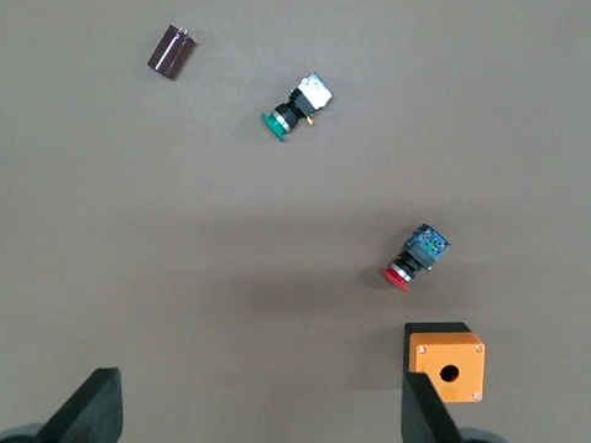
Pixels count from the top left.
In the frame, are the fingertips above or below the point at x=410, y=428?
Above
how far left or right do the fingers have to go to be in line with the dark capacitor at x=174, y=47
Left by 118 millimetres
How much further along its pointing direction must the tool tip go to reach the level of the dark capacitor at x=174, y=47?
379 millimetres
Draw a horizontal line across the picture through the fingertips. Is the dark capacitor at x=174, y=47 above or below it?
Above
